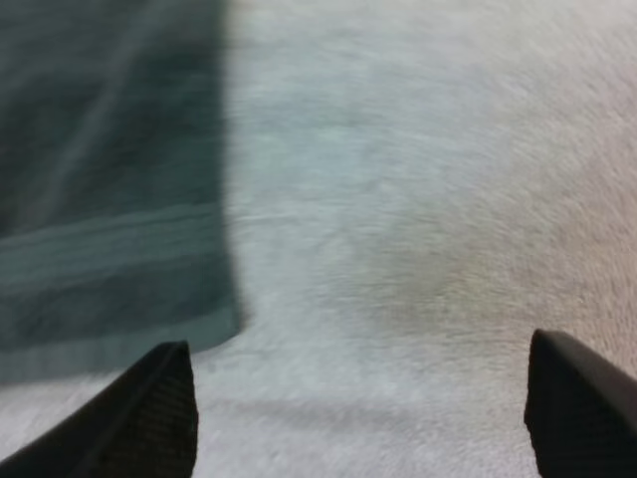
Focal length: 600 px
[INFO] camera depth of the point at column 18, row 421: 11.9 in
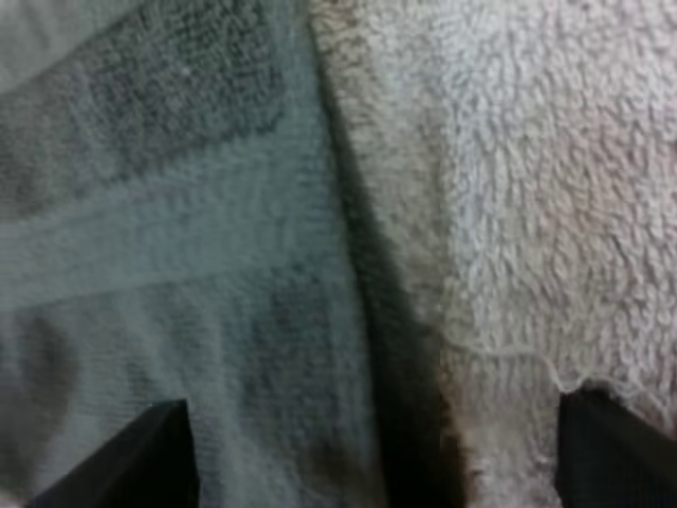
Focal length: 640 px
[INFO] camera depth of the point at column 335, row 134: 4.6 in
